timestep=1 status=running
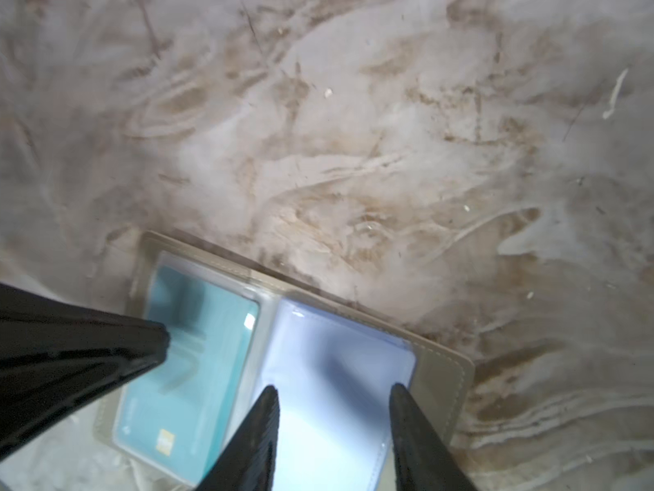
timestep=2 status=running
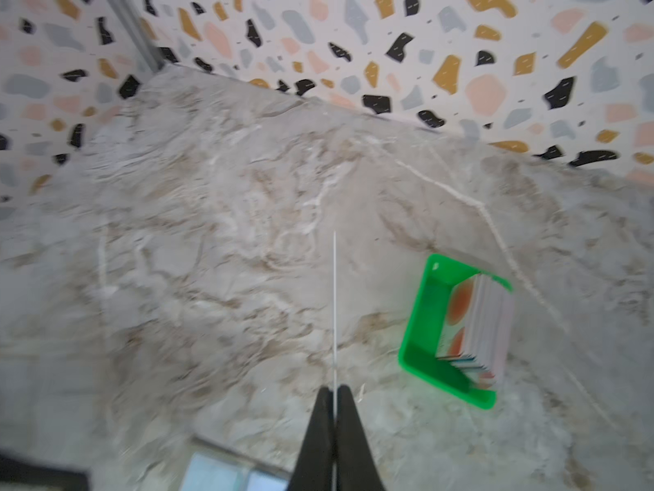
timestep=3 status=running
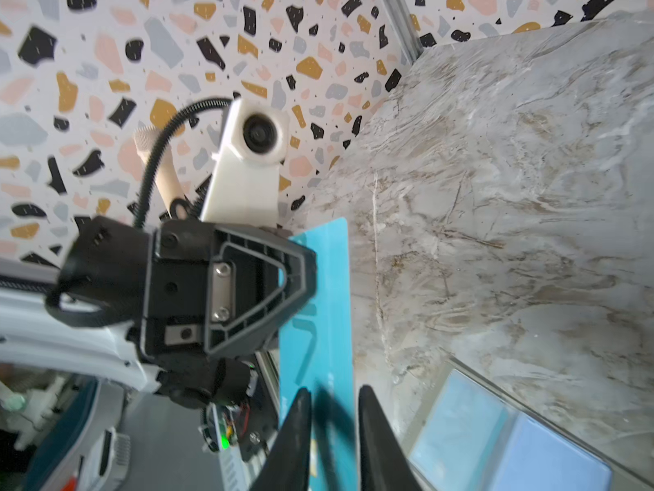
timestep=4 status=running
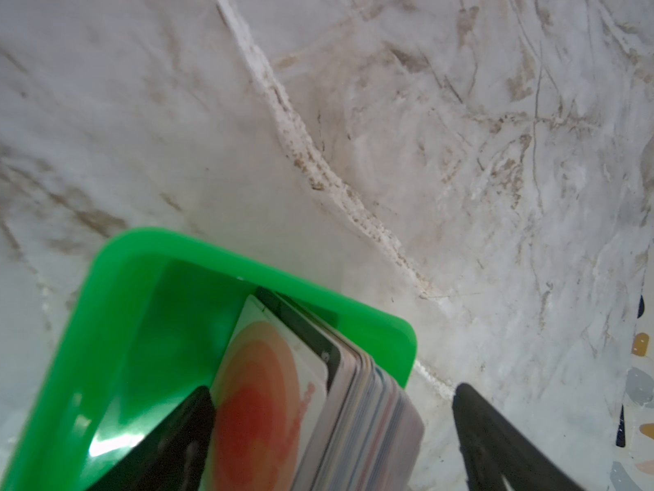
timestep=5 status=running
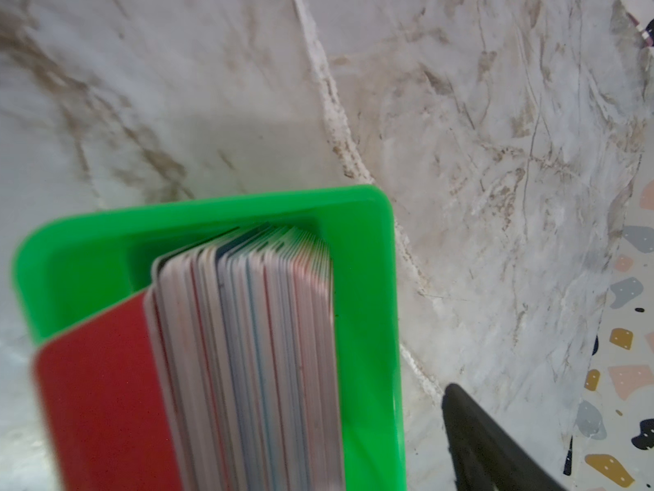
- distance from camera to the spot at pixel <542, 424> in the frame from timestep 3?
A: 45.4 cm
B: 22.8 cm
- B
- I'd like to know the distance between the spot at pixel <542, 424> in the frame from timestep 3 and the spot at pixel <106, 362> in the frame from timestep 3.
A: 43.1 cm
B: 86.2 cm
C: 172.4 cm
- A
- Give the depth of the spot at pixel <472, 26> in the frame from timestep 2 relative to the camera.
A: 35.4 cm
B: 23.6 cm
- A
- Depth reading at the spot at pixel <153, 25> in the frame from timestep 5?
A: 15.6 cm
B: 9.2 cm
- B
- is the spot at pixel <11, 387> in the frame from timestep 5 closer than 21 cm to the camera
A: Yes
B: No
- A
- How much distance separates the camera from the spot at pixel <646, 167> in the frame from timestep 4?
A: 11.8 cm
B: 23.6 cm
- B
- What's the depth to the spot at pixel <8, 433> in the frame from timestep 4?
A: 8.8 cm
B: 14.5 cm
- A
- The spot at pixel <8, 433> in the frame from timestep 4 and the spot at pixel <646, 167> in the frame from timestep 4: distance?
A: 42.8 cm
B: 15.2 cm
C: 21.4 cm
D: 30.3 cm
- A
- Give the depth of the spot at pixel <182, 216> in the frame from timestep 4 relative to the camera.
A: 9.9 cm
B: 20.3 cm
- A
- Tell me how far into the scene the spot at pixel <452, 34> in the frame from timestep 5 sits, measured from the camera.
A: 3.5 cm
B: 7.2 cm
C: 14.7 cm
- C
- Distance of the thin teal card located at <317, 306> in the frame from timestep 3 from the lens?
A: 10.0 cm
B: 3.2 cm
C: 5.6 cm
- A
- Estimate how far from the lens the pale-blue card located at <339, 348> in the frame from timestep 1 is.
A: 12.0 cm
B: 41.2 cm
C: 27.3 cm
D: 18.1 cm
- A
